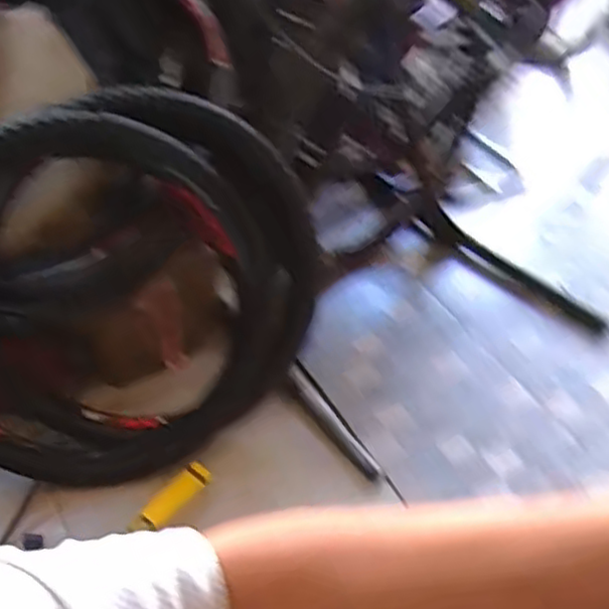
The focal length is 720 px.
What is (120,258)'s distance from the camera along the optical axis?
1.35 m

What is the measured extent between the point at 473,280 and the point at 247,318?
762 mm

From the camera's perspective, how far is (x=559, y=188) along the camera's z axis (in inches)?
95.33

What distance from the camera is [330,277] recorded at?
1.83 m

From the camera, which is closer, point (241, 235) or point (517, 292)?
point (241, 235)

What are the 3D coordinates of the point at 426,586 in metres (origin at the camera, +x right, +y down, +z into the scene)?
(0.051, 0.119, 0.295)

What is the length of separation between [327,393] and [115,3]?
2.793 ft

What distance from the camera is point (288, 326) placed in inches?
54.39

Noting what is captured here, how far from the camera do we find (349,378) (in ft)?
5.15

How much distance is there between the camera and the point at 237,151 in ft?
4.03

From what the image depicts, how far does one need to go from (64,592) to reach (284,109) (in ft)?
4.96

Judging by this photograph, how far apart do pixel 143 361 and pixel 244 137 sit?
1.607ft

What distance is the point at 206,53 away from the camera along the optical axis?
1.40 m

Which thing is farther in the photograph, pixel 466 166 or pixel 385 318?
pixel 466 166

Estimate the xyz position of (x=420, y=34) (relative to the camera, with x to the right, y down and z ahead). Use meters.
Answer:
(0.244, -0.578, 1.707)

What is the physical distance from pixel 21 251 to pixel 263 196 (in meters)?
0.44

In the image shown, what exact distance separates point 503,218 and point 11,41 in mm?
1691

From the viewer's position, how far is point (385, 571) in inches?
11.74

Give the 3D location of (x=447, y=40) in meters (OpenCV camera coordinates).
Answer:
(0.306, -0.571, 1.731)

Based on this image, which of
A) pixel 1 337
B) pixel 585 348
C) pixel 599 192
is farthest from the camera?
pixel 599 192

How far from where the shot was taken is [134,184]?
49.14 inches

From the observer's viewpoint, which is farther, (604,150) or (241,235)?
(604,150)

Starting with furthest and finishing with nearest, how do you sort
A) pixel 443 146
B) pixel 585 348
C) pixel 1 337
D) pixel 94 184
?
pixel 443 146 > pixel 585 348 > pixel 1 337 > pixel 94 184
